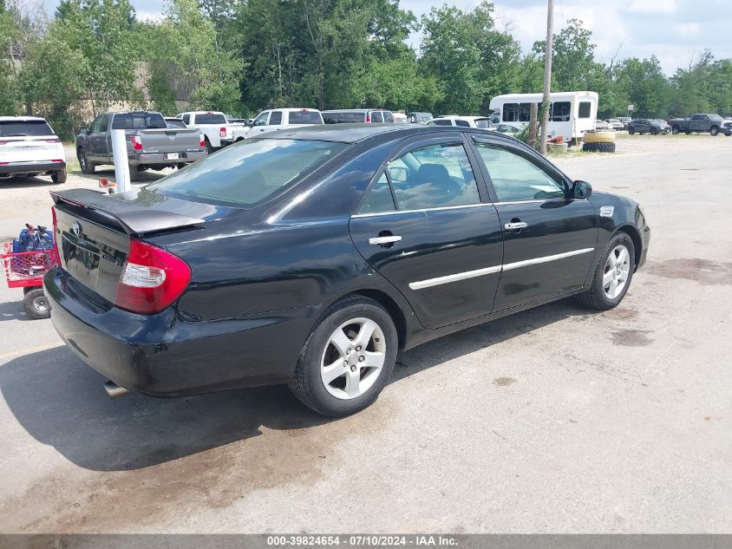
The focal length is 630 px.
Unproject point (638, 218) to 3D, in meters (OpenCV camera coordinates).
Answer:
(2.53, -0.51, 5.86)

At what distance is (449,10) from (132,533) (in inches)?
2153

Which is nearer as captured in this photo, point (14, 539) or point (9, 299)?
point (14, 539)

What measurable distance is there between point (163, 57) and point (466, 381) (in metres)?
41.6

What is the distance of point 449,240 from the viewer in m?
4.11

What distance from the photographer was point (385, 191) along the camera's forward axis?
3.91 meters

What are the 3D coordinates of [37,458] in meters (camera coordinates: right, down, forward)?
(-1.72, 0.97, 3.32)

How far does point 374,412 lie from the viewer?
387 centimetres

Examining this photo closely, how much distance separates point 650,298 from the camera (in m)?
6.27

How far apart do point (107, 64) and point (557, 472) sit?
39.2m

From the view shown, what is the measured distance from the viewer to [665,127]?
2206 inches

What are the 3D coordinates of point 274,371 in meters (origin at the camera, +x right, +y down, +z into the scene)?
(-0.49, 0.52, 3.37)

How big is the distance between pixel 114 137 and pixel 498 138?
4.88m

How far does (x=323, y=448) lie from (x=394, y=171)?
5.71 ft

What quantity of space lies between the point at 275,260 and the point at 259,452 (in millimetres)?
1038

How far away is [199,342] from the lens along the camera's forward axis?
10.1ft

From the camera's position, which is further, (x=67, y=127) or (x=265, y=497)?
(x=67, y=127)

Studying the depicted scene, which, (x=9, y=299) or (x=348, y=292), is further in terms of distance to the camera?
(x=9, y=299)

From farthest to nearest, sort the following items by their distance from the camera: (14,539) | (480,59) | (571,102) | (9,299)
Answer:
(480,59) → (571,102) → (9,299) → (14,539)

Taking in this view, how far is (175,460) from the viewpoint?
3.31m

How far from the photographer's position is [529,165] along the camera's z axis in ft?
16.4

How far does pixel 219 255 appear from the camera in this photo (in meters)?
3.13

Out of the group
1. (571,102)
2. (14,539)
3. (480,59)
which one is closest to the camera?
(14,539)
